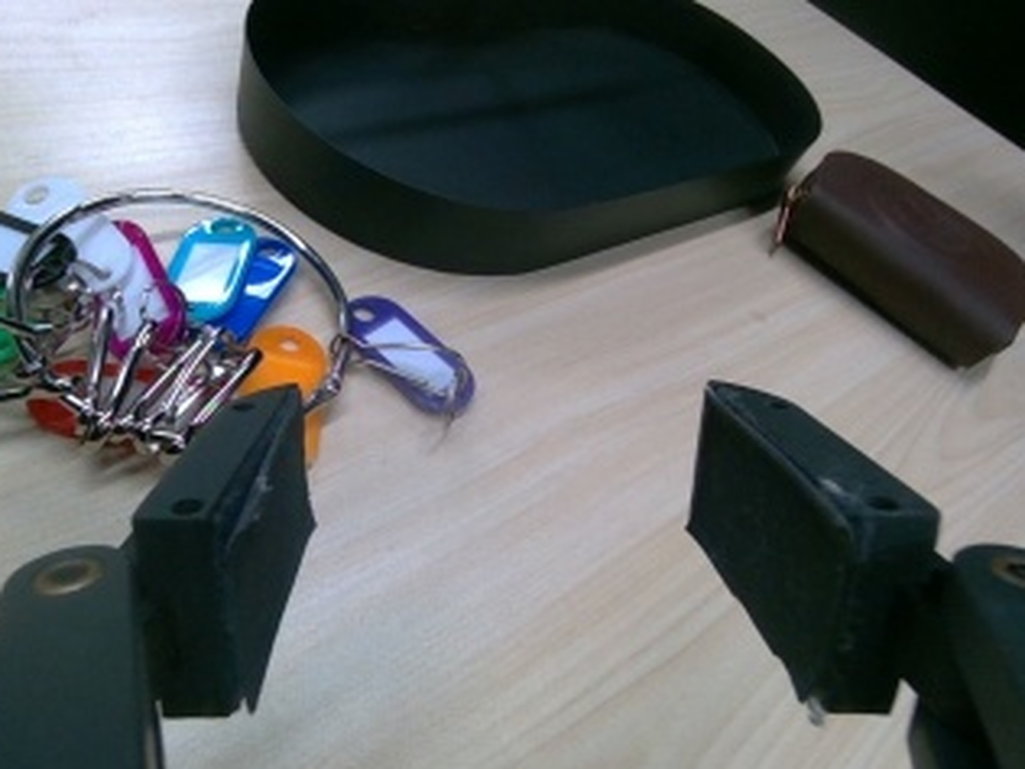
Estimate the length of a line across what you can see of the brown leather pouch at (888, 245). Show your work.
True span ≈ 10.3 cm
Edge pixels: (795, 186), (1019, 329)
Apparent span = √((1019 - 795)² + (329 - 186)²) = 266 px
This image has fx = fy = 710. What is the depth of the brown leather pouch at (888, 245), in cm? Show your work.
Distance from the camera = focal length × true span / apparent span = 710 × 10.3 / 266 = 27.5 cm
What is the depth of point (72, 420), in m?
0.161
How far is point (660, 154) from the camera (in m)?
0.330
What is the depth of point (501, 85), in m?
0.323
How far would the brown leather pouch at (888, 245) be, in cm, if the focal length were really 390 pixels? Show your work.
Distance from the camera = focal length × true span / apparent span = 390 × 10.3 / 266 = 15.1 cm
